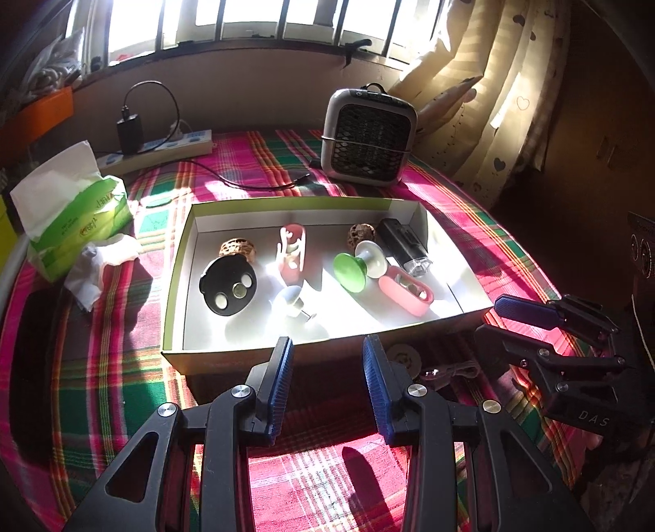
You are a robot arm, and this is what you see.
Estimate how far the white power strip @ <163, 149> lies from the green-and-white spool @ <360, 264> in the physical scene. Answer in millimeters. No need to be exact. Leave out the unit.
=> 374
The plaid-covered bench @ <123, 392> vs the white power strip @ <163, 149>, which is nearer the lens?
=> plaid-covered bench
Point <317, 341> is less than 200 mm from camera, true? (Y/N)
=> Y.
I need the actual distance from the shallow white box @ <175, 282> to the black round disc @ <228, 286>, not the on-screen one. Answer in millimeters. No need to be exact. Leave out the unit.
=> 38
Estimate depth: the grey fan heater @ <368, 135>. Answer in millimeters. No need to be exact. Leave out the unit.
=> 278
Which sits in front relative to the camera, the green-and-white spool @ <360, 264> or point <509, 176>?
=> green-and-white spool @ <360, 264>
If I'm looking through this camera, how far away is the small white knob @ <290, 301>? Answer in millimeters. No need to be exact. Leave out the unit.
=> 163
